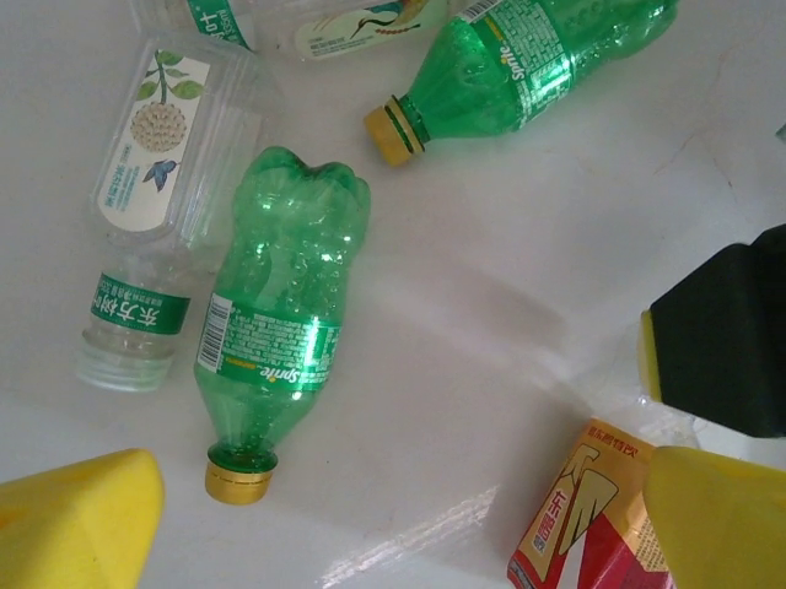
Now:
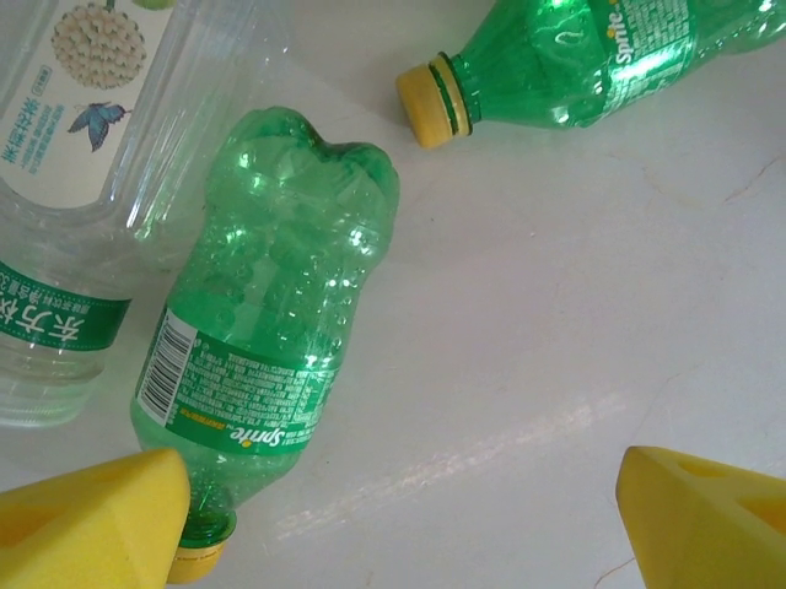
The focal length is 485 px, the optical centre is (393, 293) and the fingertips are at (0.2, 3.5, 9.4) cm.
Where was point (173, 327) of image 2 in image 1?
[216, 303]
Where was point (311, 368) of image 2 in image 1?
[313, 323]
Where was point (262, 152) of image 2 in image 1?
[265, 180]
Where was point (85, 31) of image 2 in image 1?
[149, 119]
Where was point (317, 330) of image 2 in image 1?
[314, 295]
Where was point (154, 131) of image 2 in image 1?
[195, 174]
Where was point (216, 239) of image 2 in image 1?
[241, 242]
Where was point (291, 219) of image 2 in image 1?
[290, 222]
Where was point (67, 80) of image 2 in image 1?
[140, 150]
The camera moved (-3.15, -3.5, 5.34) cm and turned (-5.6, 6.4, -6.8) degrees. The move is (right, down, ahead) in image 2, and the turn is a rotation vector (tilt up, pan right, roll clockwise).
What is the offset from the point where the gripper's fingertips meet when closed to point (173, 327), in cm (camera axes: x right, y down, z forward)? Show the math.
Same point in image 1: (216, 303)
Lens distortion: small
Corrected for the turn = (216, 303) rotated by (5.6, -6.4, 6.8) degrees = (154, 229)
Parallax in y = 229 - 327 = -98 px
Pixels from centre = 229 - 293 = -64 px
Depth = (focal length × move down - pixels from centre × move ahead) / parallax = (485 × (-3.5) - (-64) × 5.34) / (-98) = (-1697.5 - (-341.76)) / (-98) = -1355.74 / (-98) = 13.8 cm
Right of the camera = (x - centre x) × depth / focal length = (173 - 393) × 13.8 / 485 = -6.3 cm
Down from the camera = (y - centre y) × depth / focal length = (327 - 293) × 13.8 / 485 = 1.0 cm
From the fingertips = (right, down, depth) - fingertips = (-6.3, 1.0, 13.8) - (0.2, 3.5, 9.4) = (-6.5, -2.5, 4.4) cm
Between the fingers? no
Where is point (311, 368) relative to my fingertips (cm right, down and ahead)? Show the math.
Same point in image 1: (313, 323)
Lens distortion: small
Corrected for the turn = (313, 323) rotated by (5.6, -6.4, 6.8) degrees = (256, 263)
Parallax in y = 263 - 368 = -105 px
Pixels from centre = 263 - 293 = -30 px
Depth = (focal length × move down - pixels from centre × move ahead) / parallax = (485 × (-3.5) - (-30) × 5.34) / (-105) = (-1697.5 - (-160.2)) / (-105) = -1537.3 / (-105) = 14.6 cm
Right of the camera = (x - centre x) × depth / focal length = (311 - 393) × 14.6 / 485 = -2.5 cm
Down from the camera = (y - centre y) × depth / focal length = (368 - 293) × 14.6 / 485 = 2.3 cm
From the fingertips = (right, down, depth) - fingertips = (-2.5, 2.3, 14.6) - (0.2, 3.5, 9.4) = (-2.7, -1.2, 5.2) cm
Between the fingers? no
